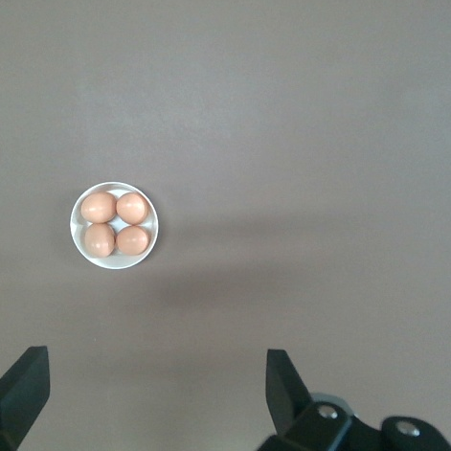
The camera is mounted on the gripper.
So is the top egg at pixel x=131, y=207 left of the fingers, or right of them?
Left.
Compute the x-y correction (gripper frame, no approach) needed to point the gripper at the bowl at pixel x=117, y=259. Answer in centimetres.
Left: 8.3 centimetres, then down: 3.4 centimetres.
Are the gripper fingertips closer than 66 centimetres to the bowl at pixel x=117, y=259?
Yes.
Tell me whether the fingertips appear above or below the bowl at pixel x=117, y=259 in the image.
Below.
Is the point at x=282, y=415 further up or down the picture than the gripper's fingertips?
Down.
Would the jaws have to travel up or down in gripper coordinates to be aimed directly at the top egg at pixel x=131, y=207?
Up.
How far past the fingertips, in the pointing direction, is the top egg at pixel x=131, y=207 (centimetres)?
About 33.8 centimetres.
